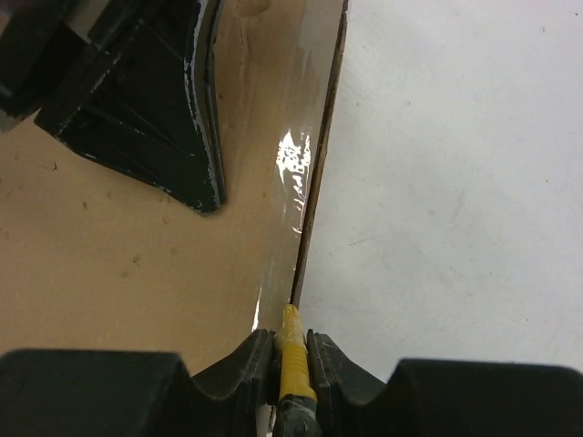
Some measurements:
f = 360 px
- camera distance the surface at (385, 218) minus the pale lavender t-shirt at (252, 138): not visible
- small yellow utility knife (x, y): (291, 350)
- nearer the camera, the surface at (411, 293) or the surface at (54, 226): the surface at (54, 226)
